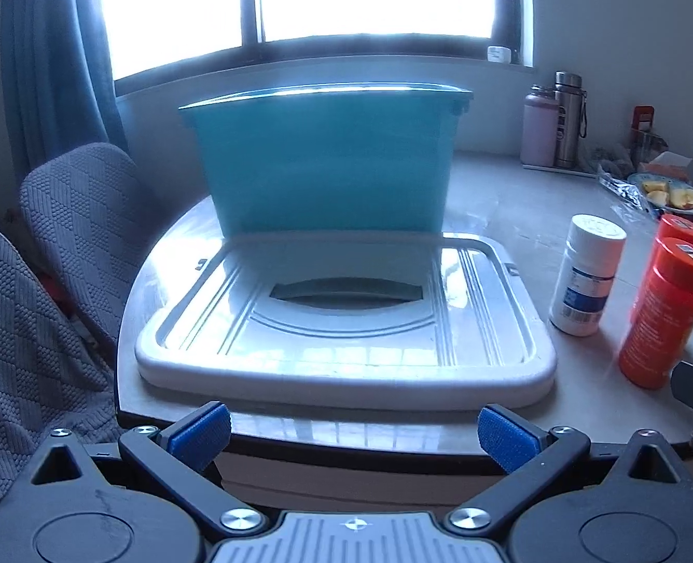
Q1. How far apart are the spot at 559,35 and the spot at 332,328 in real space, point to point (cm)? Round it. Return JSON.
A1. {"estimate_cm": 96}

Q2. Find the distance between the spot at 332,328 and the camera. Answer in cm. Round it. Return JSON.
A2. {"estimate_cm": 31}

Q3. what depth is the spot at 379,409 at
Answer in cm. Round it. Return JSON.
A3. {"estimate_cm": 25}

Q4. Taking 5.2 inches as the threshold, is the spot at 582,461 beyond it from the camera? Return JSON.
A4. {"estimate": false}

